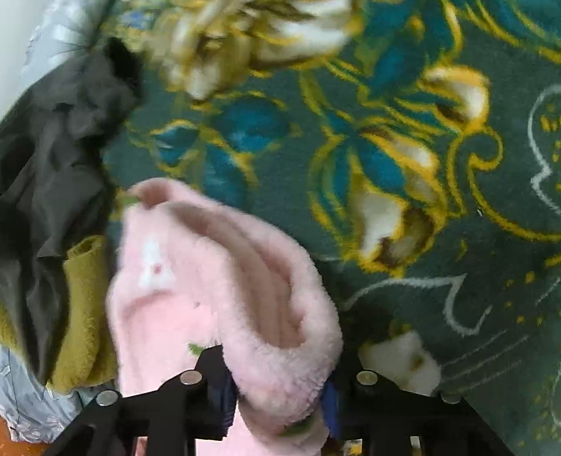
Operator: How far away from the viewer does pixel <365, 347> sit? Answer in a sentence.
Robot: Pixel <365, 347> lies at roughly 123mm from the camera.
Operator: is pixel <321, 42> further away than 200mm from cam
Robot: No
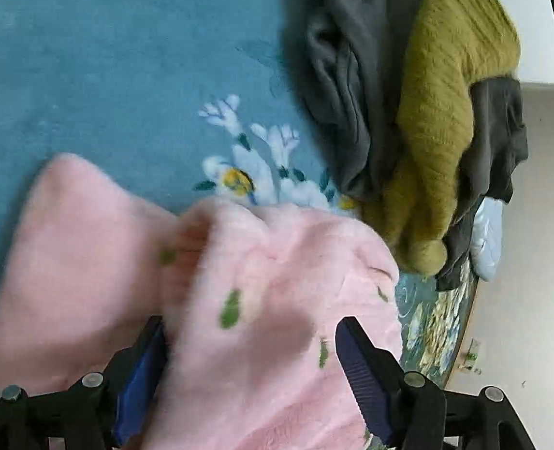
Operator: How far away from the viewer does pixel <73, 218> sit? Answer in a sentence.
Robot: Pixel <73, 218> lies at roughly 105mm from the camera.
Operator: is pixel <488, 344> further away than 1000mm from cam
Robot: Yes
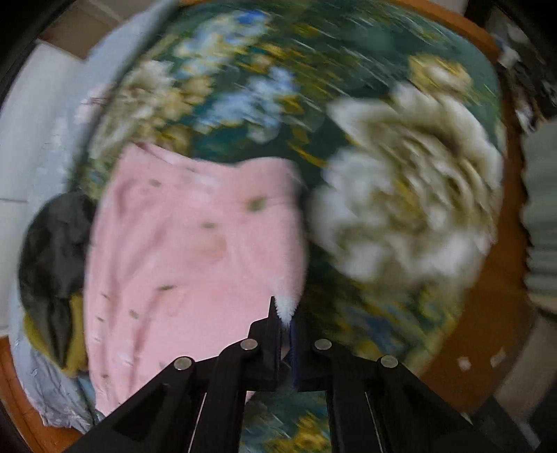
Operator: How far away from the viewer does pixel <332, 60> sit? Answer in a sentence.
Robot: Pixel <332, 60> lies at roughly 179mm from the camera.
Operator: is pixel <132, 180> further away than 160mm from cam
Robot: Yes
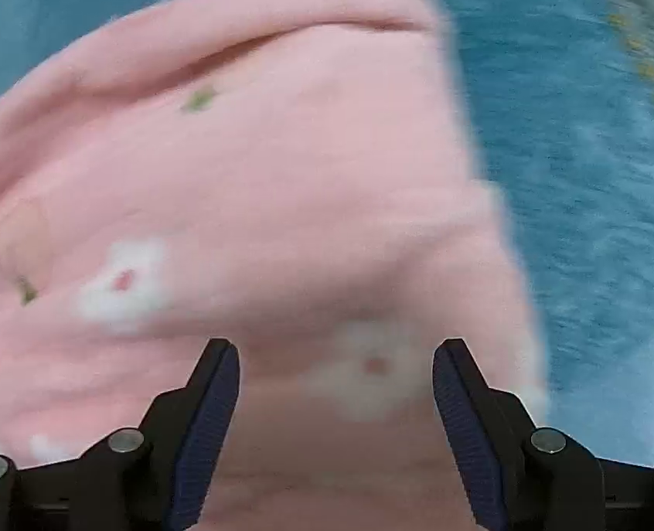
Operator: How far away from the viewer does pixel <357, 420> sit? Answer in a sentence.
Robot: Pixel <357, 420> lies at roughly 154mm from the camera.
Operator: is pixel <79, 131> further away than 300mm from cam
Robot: No
